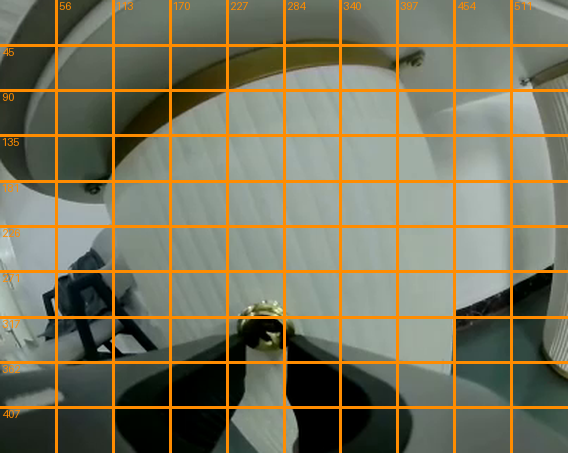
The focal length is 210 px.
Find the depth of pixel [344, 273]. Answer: The depth is 0.100m.
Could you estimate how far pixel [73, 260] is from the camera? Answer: The depth is 0.876m.
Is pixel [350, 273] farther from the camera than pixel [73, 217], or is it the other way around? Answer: Looks like pixel [73, 217].
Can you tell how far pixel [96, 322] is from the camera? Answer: It's about 0.593m away.
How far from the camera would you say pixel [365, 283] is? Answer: Its depth is about 0.102m.
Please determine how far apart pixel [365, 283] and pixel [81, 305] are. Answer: Roughly 0.740m in a straight line.
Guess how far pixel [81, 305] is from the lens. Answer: 0.437m or so.
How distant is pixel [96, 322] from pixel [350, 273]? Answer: Around 0.962m.
